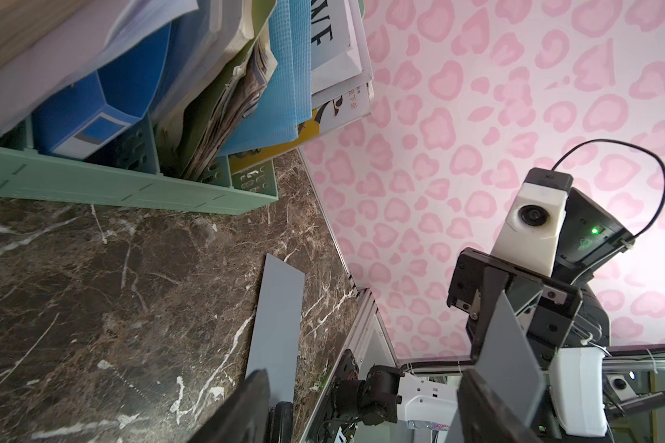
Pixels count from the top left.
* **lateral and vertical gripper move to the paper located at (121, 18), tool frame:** left 11.6 cm, then up 11.6 cm
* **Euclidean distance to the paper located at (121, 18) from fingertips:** 18.9 cm
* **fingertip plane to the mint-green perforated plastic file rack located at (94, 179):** 16.1 cm
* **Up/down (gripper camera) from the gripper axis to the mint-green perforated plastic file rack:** up
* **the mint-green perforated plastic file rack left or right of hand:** left
